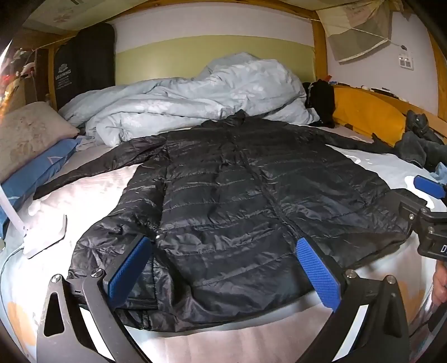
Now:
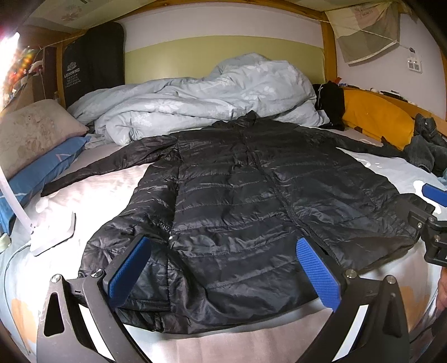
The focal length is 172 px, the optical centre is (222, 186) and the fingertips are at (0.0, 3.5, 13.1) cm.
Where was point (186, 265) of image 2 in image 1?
[172, 264]
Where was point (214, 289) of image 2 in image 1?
[200, 287]
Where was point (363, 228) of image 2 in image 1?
[352, 224]
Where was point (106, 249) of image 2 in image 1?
[95, 248]
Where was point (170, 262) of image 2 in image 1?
[156, 260]
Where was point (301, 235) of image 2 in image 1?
[287, 233]
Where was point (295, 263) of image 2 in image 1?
[280, 260]
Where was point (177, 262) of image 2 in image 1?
[163, 260]
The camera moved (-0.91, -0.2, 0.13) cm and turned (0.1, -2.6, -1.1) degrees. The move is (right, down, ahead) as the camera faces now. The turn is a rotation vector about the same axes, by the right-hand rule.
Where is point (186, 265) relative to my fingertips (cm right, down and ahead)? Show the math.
In image 1: (172, 264)
Lens distortion: too large to triangulate
Depth ~ 17.2 cm
Right of the camera ~ -4.0 cm
Down from the camera ~ 8.7 cm
Offset = (right, down, depth) - fingertips = (-4.0, 8.7, 17.2) - (0.0, 3.5, 13.1) = (-4.0, 5.2, 4.1) cm
Between the fingers? no
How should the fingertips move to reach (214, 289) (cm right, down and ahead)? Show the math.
In image 1: (200, 287)
Lens distortion: too large to triangulate
Depth ~ 14.6 cm
Right of the camera ~ -0.8 cm
Down from the camera ~ 10.0 cm
Offset = (right, down, depth) - fingertips = (-0.8, 10.0, 14.6) - (0.0, 3.5, 13.1) = (-0.8, 6.5, 1.5) cm
Between the fingers? no
